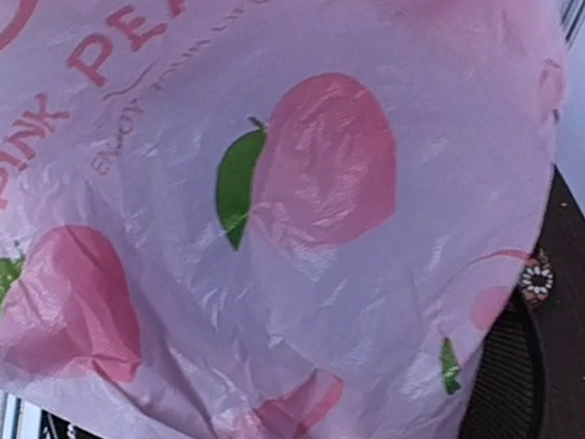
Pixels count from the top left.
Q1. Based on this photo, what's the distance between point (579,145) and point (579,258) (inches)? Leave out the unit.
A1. 8.5

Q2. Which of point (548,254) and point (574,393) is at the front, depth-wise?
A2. point (574,393)

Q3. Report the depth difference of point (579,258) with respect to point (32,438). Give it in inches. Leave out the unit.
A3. 9.3

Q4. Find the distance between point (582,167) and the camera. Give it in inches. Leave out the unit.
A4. 28.1

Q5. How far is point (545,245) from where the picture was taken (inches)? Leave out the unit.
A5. 25.0

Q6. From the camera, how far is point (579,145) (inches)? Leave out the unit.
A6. 28.4

